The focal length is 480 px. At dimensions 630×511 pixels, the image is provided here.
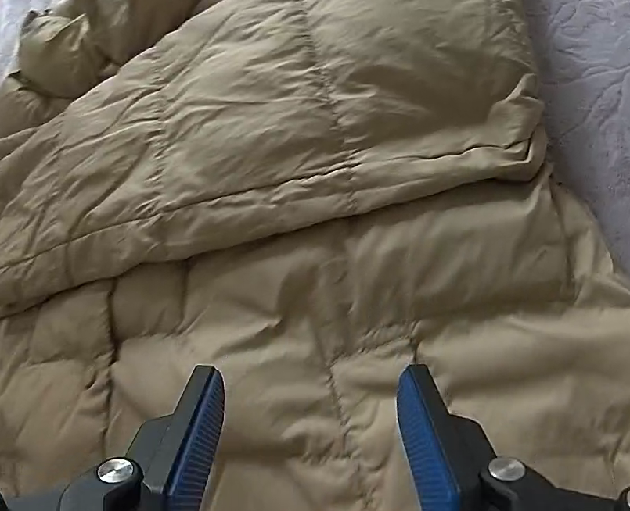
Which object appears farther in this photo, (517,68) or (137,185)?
(137,185)

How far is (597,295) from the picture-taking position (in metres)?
0.17

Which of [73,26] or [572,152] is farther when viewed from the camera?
[73,26]

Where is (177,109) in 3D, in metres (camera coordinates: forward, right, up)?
(0.251, -0.075, 0.080)

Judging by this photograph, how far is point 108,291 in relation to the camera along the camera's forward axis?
0.874 ft

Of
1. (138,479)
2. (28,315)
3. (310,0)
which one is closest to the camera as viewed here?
(138,479)

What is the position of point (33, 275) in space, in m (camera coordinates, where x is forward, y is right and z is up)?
(0.284, -0.187, -0.013)

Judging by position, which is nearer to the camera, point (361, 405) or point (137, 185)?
point (361, 405)

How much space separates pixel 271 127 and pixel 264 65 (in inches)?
1.57

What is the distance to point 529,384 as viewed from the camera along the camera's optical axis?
16.7cm

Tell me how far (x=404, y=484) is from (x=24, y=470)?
235mm

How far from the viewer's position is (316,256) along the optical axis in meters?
0.21

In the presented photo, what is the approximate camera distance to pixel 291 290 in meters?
0.21

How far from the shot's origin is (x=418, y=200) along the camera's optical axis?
0.20 meters

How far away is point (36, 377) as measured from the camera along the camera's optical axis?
271 mm

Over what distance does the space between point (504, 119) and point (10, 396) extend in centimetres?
33.4

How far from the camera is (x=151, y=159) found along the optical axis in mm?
250

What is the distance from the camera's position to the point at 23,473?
245mm

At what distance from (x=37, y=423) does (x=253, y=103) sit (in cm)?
22.7

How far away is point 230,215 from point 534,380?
14.9 cm

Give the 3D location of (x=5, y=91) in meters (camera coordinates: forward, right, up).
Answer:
(0.357, -0.281, 0.151)

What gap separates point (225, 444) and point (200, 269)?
0.09m

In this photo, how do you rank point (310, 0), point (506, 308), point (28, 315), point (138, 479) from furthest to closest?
point (28, 315), point (310, 0), point (506, 308), point (138, 479)
